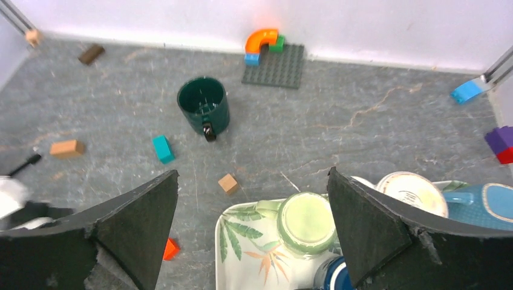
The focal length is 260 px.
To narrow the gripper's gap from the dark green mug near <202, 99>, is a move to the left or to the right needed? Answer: left
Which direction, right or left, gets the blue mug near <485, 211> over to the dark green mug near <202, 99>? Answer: left
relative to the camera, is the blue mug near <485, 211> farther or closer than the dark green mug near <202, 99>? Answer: closer
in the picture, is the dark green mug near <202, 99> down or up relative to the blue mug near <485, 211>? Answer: up
